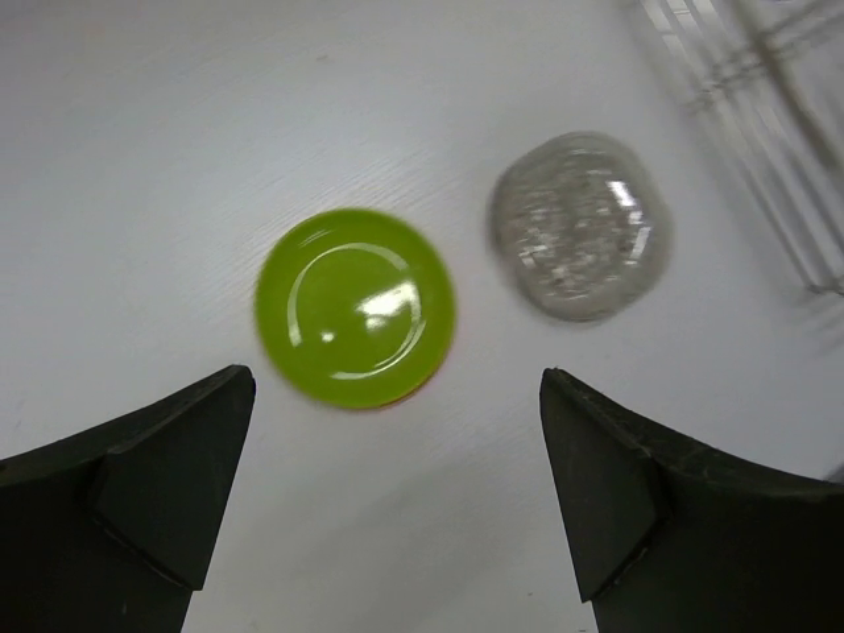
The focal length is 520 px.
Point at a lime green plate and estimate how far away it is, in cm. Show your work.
Position in the image: (356, 310)
Opposite edges: (310, 218), (400, 399)
Apparent size = sqrt((400 - 310)^2 + (399 - 218)^2) = 202 px
Physical size: about 15.4 cm
Distance from the camera = focal length * physical size / apparent size = 520 * 15.4 / 202 = 39.6 cm
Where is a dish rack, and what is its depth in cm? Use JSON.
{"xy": [754, 66], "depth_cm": 45.4}
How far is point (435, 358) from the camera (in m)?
0.404
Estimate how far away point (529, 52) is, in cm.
43.6
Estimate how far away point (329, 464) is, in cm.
40.5
